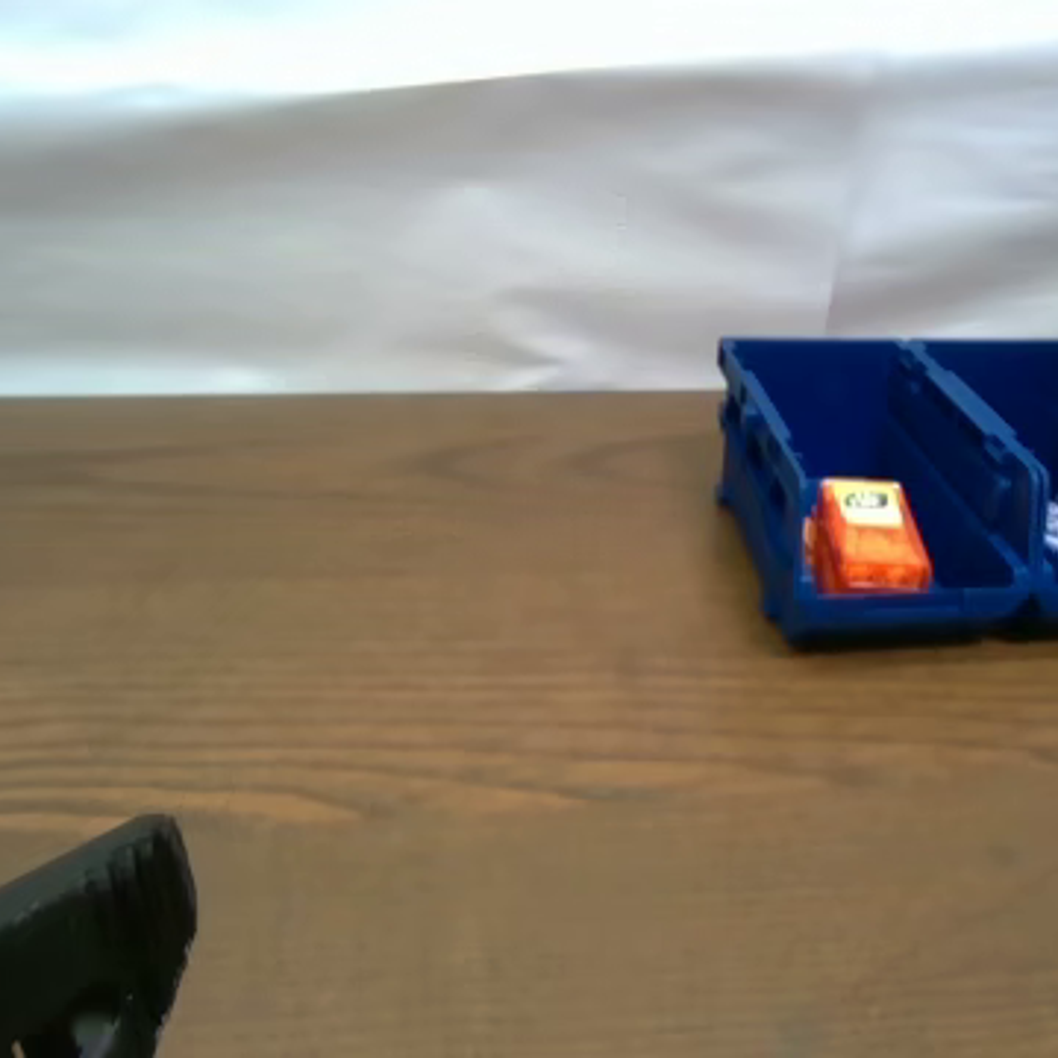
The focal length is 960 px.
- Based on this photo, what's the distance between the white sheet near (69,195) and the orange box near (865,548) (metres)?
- ~0.469 m
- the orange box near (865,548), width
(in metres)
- About 0.046 m across.
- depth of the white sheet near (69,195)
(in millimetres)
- It's roughly 522 mm from the lens.
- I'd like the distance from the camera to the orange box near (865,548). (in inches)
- It's about 15.3 in away.
